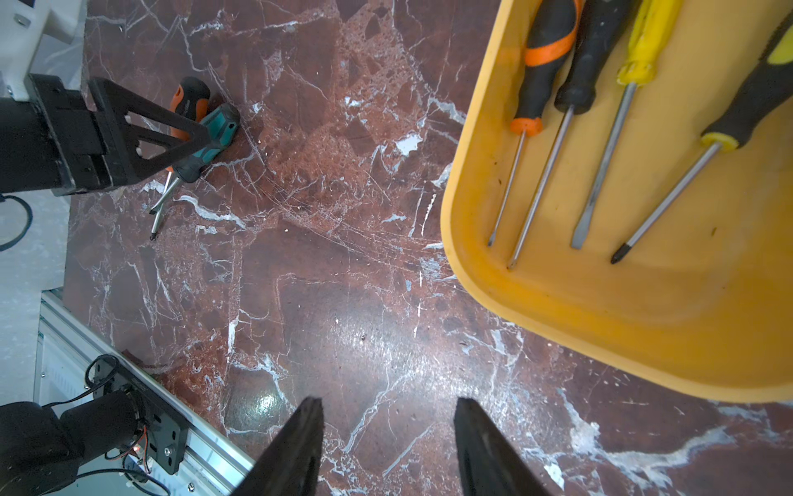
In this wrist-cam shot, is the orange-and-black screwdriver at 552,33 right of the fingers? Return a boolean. true
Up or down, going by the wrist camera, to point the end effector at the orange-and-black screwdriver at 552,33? up
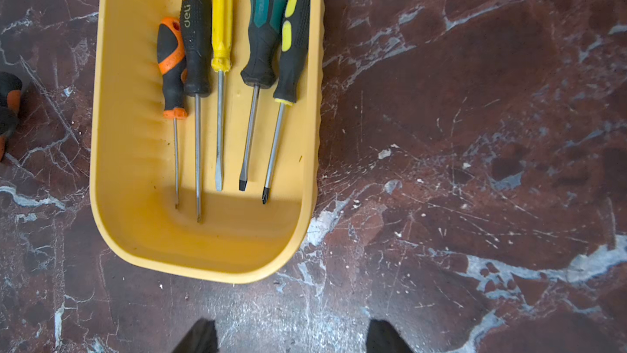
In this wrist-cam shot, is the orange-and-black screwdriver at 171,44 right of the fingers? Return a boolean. false
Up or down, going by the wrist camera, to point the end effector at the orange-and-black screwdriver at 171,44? up
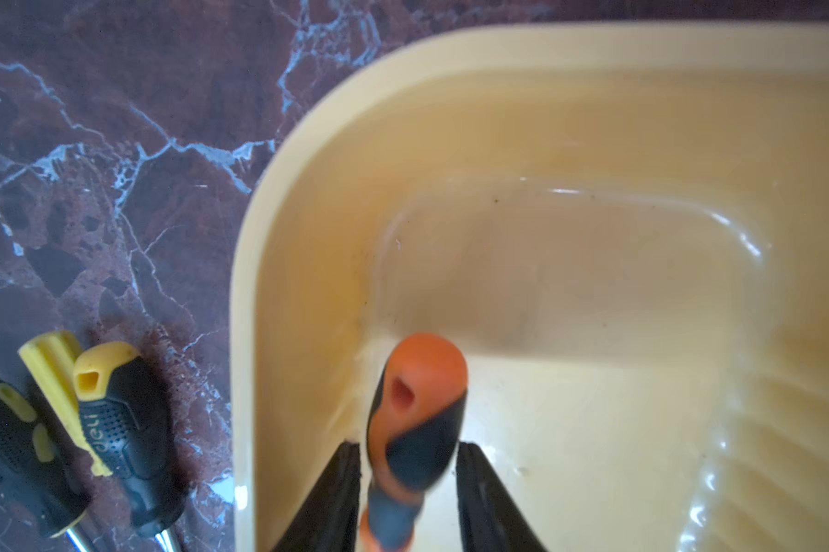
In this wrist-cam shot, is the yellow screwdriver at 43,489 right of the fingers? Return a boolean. false
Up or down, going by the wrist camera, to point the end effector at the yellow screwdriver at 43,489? down
